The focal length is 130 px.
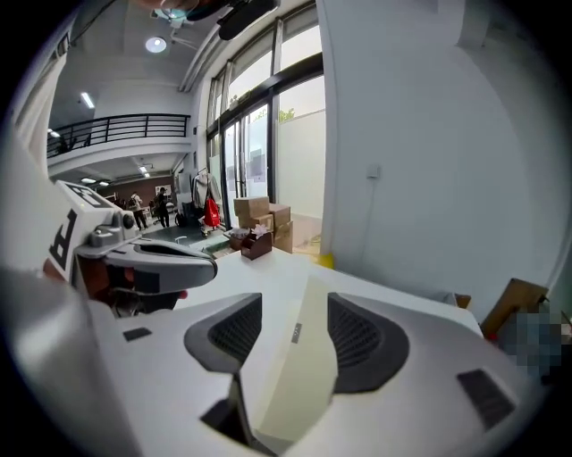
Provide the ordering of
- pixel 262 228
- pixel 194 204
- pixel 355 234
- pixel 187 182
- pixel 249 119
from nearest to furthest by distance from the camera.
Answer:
pixel 262 228
pixel 355 234
pixel 249 119
pixel 194 204
pixel 187 182

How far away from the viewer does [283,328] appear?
0.331m

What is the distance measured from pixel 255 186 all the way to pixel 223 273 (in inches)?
73.49

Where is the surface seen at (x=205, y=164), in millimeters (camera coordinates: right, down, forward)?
(-2434, -1821, 3300)

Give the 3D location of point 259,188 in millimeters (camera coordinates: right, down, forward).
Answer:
(-489, -636, 2113)

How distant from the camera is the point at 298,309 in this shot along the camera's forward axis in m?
0.397

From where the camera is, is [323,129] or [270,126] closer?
[323,129]

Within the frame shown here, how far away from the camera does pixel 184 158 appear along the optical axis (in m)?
4.179

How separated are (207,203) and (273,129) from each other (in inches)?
77.50

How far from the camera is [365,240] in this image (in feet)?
3.106

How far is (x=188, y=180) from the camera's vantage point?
12.662 feet

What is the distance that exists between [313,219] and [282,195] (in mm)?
562

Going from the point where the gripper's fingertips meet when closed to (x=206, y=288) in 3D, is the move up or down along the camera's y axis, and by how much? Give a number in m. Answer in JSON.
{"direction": "down", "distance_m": 0.189}

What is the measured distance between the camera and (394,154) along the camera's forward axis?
68.5 centimetres

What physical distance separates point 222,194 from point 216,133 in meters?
1.652

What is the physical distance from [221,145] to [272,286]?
3304 millimetres

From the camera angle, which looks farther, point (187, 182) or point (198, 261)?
point (187, 182)

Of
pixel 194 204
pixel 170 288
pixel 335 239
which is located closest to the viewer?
pixel 170 288

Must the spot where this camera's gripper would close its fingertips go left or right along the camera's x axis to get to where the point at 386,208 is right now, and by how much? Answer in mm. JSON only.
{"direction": "right", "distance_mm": 671}

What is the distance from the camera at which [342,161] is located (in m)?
0.923

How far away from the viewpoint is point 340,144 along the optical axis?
89.9 centimetres

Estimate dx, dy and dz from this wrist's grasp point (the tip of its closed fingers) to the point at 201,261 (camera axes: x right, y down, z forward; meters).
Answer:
(-0.074, -0.022, 0.002)

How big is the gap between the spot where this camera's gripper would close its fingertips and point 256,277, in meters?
0.489

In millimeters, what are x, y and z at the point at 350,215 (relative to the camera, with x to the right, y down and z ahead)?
(470, -95, 985)

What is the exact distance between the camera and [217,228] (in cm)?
308.5

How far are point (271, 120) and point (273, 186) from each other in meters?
0.956

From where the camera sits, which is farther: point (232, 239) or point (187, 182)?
point (187, 182)
